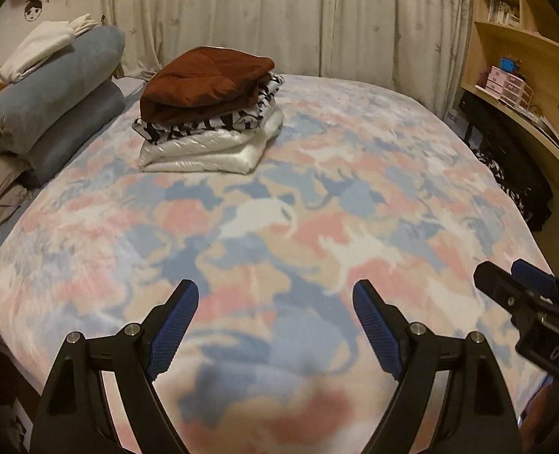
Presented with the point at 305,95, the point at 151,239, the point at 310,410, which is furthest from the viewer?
the point at 305,95

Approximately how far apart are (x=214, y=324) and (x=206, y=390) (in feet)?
0.33

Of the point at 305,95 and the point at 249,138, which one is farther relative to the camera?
the point at 305,95

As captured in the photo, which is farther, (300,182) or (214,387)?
(300,182)

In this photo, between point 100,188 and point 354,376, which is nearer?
point 354,376

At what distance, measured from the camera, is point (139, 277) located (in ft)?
1.12

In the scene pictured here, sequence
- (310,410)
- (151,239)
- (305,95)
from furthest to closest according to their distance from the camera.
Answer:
(305,95)
(151,239)
(310,410)

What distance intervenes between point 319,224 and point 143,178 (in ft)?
1.49

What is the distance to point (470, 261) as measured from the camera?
15.63 inches

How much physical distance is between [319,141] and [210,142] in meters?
0.34

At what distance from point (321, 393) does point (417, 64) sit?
5.661 feet

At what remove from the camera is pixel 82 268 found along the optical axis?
33.0 centimetres

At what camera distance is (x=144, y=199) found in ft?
1.54

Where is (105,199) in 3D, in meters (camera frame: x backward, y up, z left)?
(-0.457, 0.064, 0.439)

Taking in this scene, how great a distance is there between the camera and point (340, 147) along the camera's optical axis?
0.65 metres

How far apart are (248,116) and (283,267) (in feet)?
1.03

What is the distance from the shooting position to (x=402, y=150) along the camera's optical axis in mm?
694

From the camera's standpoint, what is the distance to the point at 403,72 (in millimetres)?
1128

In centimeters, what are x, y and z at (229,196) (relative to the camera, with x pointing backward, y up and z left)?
(-48.7, 6.5, 10.8)

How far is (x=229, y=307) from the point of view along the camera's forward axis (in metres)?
0.33

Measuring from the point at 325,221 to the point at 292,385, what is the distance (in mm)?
307

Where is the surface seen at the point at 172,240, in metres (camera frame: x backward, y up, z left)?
(-0.401, -0.027, 0.200)

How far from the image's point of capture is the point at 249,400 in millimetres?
231
